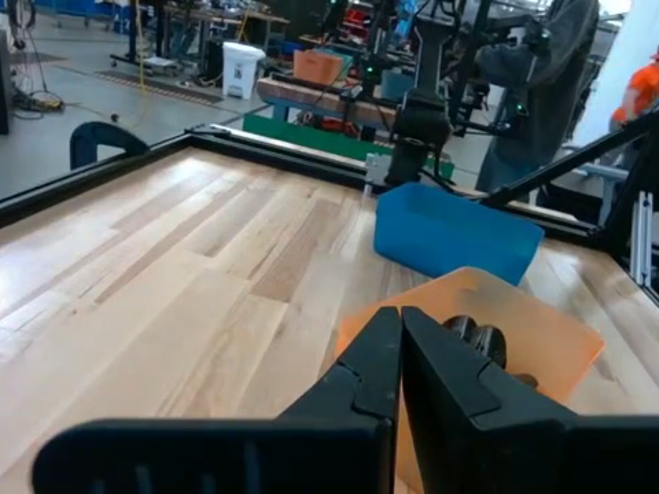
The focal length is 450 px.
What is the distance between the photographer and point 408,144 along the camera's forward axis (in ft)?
2.335

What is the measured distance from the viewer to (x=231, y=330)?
36.5 cm

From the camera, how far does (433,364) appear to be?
0.241 feet

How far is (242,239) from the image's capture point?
1.664 feet

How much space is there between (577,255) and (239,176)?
1.776 ft

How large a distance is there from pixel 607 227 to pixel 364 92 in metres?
1.349

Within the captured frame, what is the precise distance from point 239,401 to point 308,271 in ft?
0.638

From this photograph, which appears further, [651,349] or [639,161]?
[639,161]

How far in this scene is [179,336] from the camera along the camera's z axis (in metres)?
0.345

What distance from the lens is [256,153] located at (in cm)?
76.8

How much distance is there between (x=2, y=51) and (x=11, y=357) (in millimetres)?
3528

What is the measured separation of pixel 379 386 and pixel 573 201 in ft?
7.722

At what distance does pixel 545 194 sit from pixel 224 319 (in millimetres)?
2185

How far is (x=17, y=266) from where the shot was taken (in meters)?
0.385

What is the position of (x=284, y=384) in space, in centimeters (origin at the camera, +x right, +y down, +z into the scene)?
(-3.2, 9.9, 32.0)

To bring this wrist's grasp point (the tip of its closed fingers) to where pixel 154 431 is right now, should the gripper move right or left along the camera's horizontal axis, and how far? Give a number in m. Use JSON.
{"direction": "left", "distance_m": 0.032}

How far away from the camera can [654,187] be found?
65.6cm

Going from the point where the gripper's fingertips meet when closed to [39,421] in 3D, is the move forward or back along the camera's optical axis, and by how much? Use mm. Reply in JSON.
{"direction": "forward", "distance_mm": 152}

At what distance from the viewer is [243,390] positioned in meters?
0.310

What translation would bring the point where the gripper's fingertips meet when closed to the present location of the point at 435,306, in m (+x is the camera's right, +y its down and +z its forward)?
(0.076, 0.033, 0.278)

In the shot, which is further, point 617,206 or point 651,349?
point 617,206

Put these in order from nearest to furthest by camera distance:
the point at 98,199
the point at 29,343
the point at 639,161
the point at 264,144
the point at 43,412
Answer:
the point at 43,412, the point at 29,343, the point at 98,199, the point at 639,161, the point at 264,144

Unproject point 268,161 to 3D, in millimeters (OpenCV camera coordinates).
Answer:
(-102, -146, 765)

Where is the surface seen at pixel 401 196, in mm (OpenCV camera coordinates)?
(95, -66, 582)

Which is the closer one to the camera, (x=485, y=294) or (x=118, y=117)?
(x=485, y=294)

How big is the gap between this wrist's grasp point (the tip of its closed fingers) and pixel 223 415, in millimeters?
217

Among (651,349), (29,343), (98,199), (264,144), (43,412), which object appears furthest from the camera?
(264,144)
